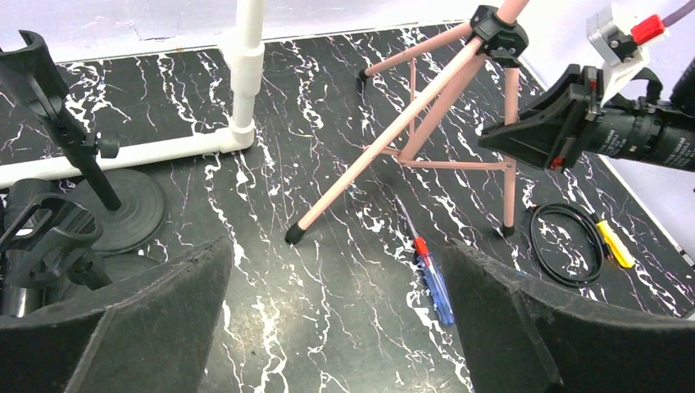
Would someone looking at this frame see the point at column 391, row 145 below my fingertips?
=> No.
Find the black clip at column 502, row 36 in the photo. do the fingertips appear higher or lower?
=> Lower.
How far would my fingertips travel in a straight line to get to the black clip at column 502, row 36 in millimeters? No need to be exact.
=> Roughly 285 millimeters.
